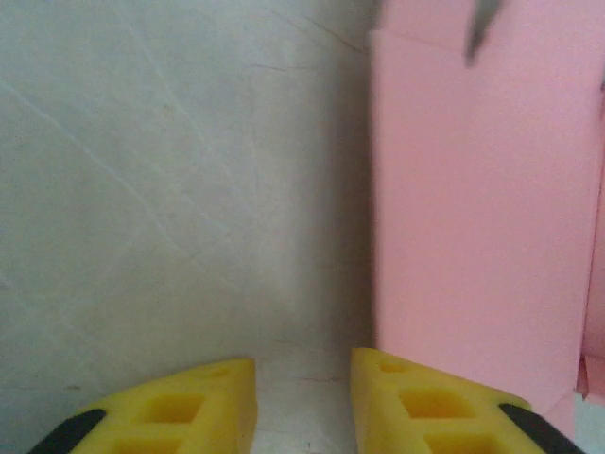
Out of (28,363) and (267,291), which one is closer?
(28,363)

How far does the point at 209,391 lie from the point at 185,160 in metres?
0.044

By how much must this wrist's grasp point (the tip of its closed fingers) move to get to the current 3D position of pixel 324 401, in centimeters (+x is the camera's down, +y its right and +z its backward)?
(1.2, 0.7, -0.7)

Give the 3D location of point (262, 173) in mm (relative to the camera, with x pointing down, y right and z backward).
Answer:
(-12, -7, -80)

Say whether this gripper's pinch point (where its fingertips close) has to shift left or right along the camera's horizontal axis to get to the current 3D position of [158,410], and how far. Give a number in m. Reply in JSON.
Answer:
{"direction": "left", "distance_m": 0.027}

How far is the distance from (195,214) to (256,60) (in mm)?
34

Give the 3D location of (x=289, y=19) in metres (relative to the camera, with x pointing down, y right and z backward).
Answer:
(-0.044, -0.002, -0.078)

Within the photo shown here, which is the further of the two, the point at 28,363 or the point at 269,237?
the point at 269,237

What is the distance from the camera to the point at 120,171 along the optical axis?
0.065 m

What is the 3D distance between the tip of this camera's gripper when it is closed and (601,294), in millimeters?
172

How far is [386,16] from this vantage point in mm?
90

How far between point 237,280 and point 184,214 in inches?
0.73

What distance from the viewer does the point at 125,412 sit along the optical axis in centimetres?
6.2

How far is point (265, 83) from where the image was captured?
77 millimetres

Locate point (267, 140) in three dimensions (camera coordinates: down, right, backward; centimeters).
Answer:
(-1.9, -0.6, -7.9)

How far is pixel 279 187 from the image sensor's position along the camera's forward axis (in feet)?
0.271

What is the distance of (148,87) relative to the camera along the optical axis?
0.214 feet

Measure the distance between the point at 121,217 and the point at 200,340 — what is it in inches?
1.20

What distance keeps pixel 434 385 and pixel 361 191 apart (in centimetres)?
4.7

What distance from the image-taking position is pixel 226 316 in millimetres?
80

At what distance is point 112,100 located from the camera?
6.2 cm

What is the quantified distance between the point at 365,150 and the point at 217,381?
6.3 centimetres

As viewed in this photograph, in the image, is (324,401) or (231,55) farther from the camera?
(324,401)

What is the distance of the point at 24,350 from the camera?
0.199ft

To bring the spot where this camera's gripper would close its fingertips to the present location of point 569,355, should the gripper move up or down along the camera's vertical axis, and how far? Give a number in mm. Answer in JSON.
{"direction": "down", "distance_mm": 28}
